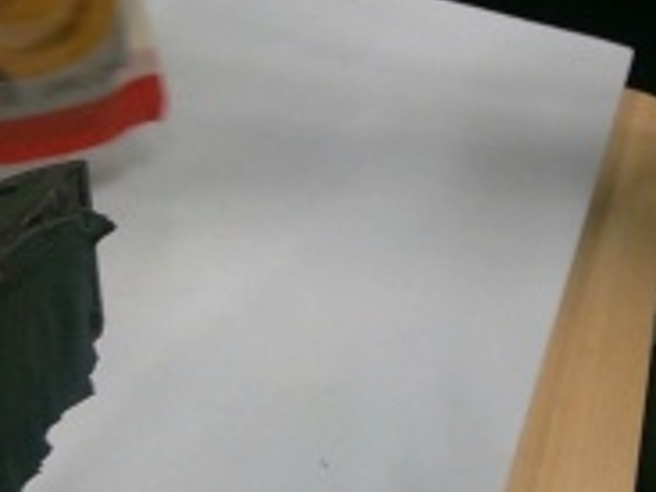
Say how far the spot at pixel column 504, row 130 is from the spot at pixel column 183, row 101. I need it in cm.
16.5 cm

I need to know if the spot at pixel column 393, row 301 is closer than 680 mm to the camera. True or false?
true

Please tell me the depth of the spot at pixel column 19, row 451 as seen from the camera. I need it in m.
0.081 m

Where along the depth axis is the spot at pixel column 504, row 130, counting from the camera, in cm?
40.0 cm

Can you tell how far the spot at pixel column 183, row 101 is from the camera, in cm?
38.2 cm

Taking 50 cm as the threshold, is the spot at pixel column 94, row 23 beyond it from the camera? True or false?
false

